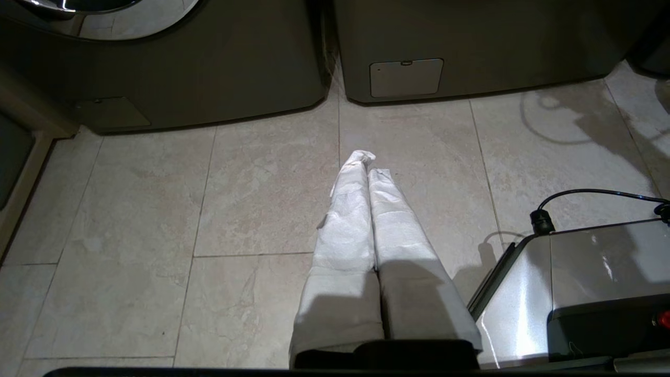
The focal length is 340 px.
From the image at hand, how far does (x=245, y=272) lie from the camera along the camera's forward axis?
804 mm

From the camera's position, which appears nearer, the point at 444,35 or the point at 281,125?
the point at 444,35

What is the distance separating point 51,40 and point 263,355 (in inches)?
31.19

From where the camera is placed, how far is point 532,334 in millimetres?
430

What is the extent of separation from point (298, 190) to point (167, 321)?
1.407 ft

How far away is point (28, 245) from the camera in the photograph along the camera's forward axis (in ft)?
3.05

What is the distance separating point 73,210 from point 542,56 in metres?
1.28

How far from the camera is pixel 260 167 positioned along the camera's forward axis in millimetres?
920

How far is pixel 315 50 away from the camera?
83.3 cm

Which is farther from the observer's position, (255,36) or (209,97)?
(209,97)

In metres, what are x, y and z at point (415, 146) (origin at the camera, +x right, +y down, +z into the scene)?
(0.204, -0.126, 0.879)

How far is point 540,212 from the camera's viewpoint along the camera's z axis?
0.53 meters

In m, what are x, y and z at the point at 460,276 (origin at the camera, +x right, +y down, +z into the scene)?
(0.264, 0.172, 0.725)

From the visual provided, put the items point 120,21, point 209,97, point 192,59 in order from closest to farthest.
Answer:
1. point 120,21
2. point 192,59
3. point 209,97

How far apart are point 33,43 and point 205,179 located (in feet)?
1.48

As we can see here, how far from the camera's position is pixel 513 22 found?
703mm

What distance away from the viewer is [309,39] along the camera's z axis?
30.83 inches

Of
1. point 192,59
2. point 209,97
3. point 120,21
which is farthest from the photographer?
point 209,97

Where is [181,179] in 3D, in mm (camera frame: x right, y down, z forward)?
(-426, -43, 942)

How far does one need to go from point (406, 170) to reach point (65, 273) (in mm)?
915

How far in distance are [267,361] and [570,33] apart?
37.62 inches

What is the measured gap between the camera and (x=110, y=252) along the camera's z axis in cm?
88.3

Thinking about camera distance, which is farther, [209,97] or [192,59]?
[209,97]
